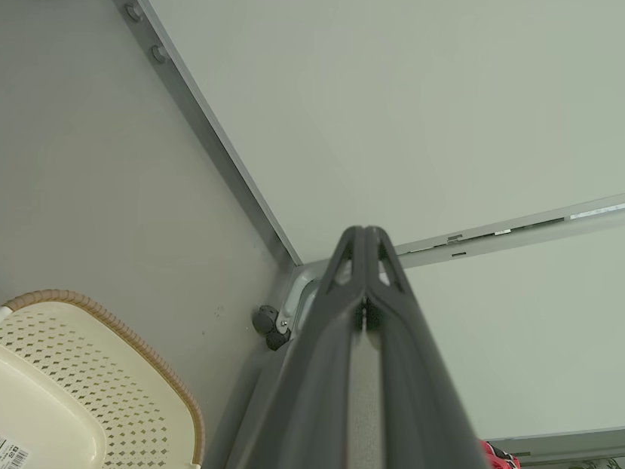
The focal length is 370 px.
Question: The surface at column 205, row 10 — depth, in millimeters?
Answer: 661 millimeters

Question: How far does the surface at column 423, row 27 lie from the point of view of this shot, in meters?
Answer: 0.602 meters

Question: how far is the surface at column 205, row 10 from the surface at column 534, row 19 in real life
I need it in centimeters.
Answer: 57.2 centimeters

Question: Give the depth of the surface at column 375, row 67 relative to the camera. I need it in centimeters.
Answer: 65.9 centimeters

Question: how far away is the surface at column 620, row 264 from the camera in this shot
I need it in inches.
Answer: 31.8 inches

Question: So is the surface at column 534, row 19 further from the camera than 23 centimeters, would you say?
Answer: yep

